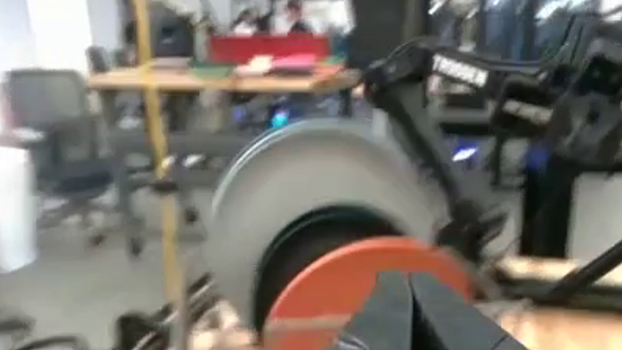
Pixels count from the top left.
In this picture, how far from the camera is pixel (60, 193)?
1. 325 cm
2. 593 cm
1.
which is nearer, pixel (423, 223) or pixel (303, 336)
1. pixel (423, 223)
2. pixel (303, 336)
2.
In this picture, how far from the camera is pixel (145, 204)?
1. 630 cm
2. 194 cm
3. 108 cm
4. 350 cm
4.
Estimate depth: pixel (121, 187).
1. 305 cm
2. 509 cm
1.
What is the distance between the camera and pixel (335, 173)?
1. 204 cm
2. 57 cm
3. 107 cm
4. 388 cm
2.
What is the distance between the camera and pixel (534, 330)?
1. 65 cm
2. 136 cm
1.
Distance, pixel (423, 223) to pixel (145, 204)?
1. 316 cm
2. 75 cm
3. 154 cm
1.
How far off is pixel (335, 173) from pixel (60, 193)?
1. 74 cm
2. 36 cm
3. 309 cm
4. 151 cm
3.
